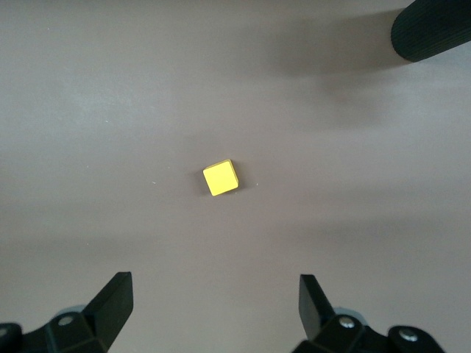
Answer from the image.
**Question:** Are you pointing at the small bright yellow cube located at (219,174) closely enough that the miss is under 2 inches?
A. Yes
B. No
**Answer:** A

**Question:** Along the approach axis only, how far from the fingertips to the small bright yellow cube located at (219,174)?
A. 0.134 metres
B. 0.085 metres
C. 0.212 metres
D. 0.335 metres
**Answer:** D

